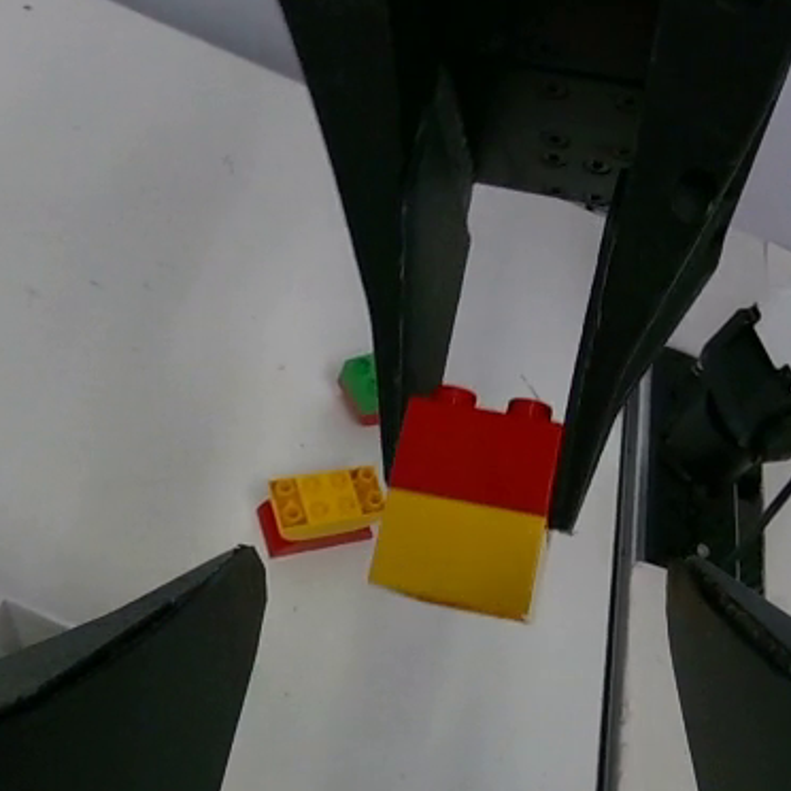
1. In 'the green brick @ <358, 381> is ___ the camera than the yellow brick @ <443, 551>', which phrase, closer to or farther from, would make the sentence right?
Farther from
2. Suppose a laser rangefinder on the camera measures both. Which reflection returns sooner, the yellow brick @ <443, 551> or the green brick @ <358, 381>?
The yellow brick
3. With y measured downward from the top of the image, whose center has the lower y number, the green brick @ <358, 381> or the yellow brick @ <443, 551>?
The green brick
